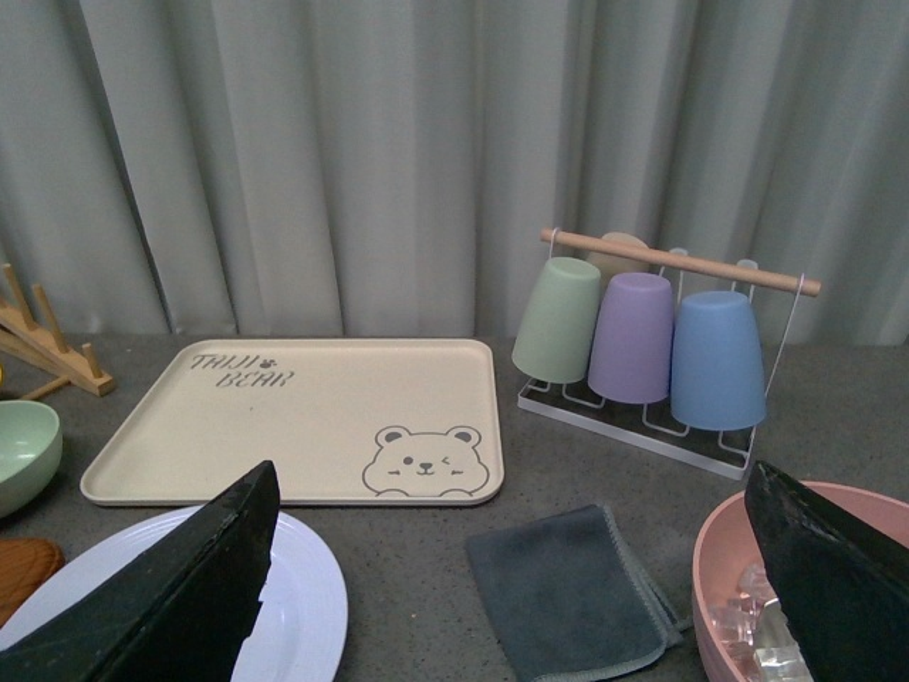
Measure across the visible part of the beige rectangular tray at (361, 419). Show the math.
Real size ≈ 39.6 cm
Edge pixels: (124, 422), (497, 422)
Apparent size = 497 - 124 = 373 px
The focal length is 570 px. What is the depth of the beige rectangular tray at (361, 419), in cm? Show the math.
Distance = focal length × real size / apparent size = 570 × 39.6 / 373 = 60.5 cm
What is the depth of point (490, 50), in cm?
61.5
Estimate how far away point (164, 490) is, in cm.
51.9
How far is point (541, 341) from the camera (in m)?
0.561
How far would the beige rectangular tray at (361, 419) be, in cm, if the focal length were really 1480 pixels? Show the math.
Distance = focal length × real size / apparent size = 1480 × 39.6 / 373 = 157.1 cm
